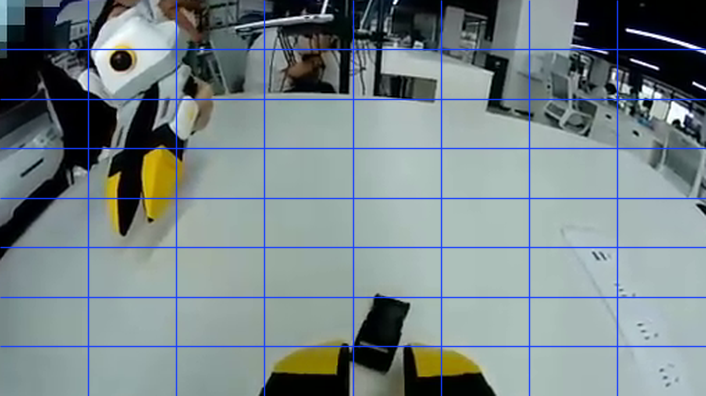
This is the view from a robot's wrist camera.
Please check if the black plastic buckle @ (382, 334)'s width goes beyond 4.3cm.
no
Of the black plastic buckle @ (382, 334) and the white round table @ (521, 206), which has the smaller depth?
the black plastic buckle
